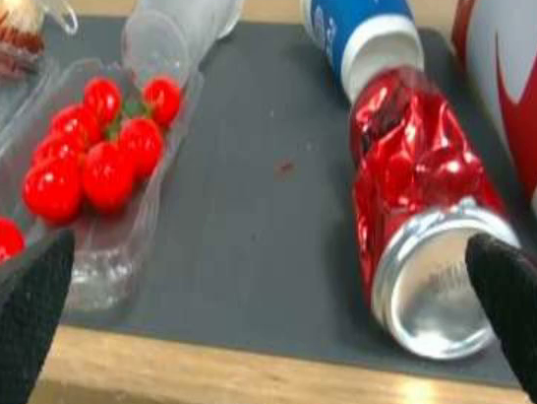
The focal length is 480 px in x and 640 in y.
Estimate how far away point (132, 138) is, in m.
0.28
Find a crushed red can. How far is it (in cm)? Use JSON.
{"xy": [428, 210], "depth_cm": 17.6}
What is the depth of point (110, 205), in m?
0.26
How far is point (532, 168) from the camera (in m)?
0.27
